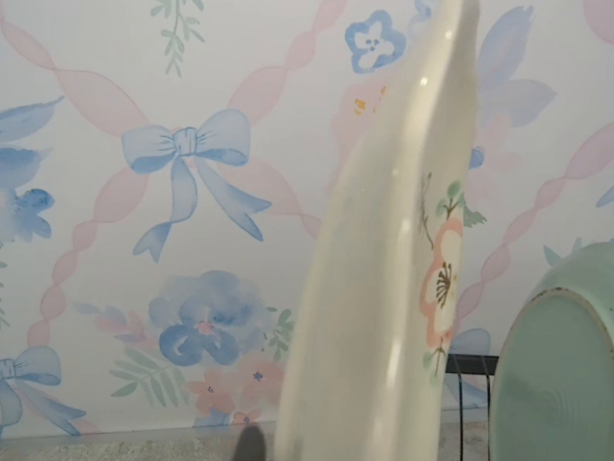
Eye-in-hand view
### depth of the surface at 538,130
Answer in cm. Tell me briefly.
The surface at 538,130 is at a depth of 53.2 cm.

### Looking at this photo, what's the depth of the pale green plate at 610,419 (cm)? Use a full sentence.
The camera is separated from the pale green plate at 610,419 by 23.4 cm.

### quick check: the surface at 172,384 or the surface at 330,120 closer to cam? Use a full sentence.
Of the surface at 172,384 and the surface at 330,120, the shallower in depth is the surface at 330,120.

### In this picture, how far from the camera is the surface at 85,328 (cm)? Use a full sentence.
The camera is separated from the surface at 85,328 by 61.2 cm.

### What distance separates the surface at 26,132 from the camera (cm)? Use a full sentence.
From where the picture was taken, the surface at 26,132 is about 50.3 cm away.

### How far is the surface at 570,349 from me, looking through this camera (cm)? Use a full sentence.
The z-distance from the camera to the surface at 570,349 is 27.2 cm.

